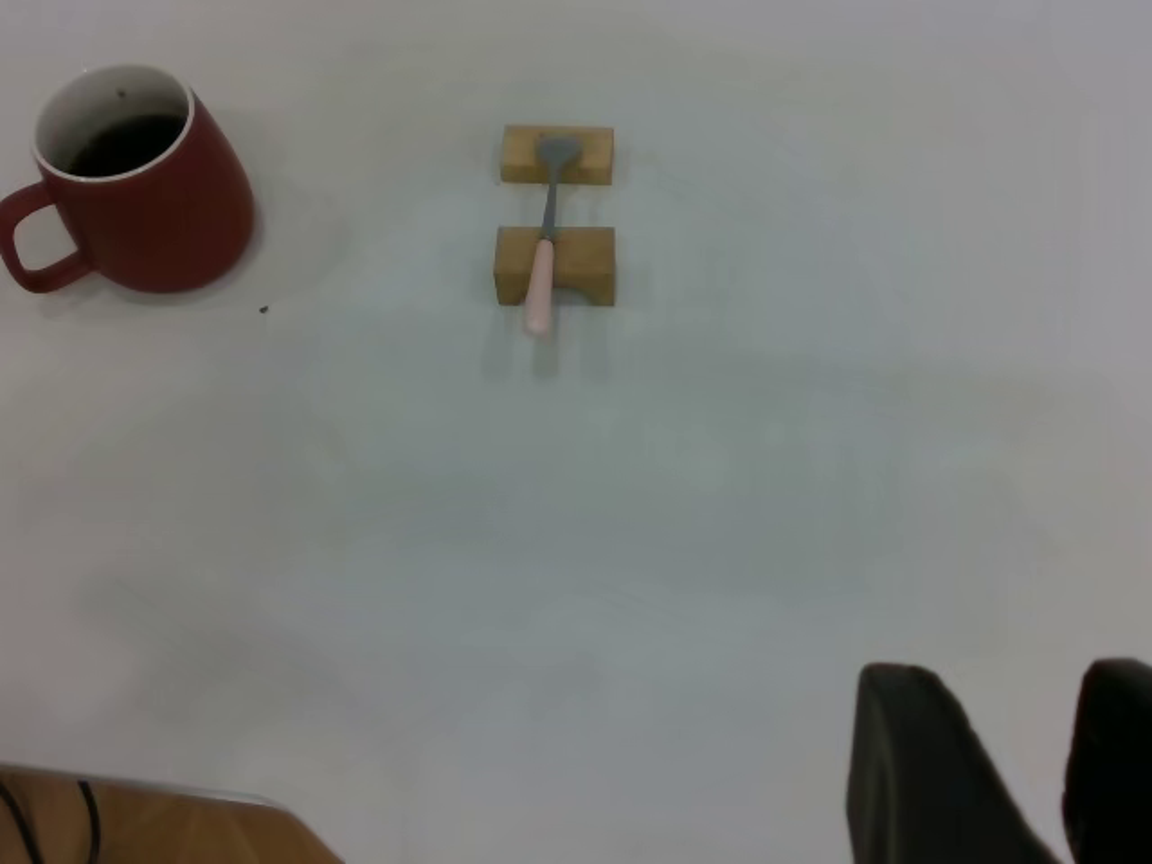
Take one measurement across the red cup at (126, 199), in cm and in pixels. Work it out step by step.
Physical size ≈ 10.7 cm
Edges: (126, 65), (126, 285)
Apparent size = 285 − 65 = 220 px
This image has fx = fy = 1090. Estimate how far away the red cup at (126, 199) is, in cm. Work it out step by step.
Depth = focal length × physical size / apparent size = 1090 × 10.7 / 220 = 53.0 cm
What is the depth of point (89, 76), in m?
0.536
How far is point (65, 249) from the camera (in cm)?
58.9
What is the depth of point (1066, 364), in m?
0.546
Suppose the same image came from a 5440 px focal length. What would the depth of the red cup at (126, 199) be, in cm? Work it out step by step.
Depth = focal length × physical size / apparent size = 5440 × 10.7 / 220 = 264.6 cm
